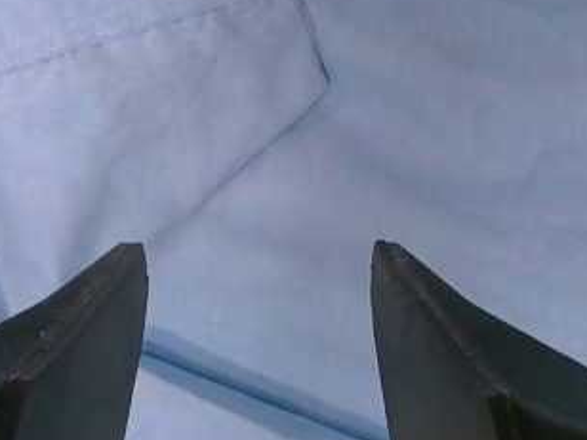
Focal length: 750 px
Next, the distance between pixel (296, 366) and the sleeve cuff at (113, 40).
6.1 in
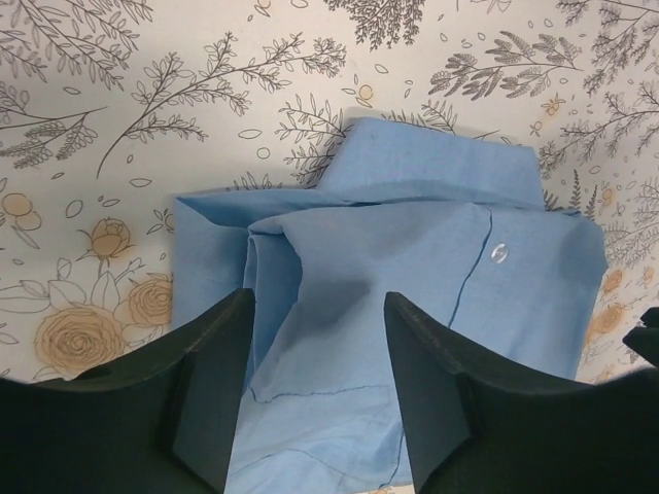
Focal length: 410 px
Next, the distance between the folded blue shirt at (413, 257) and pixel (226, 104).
4.6 in
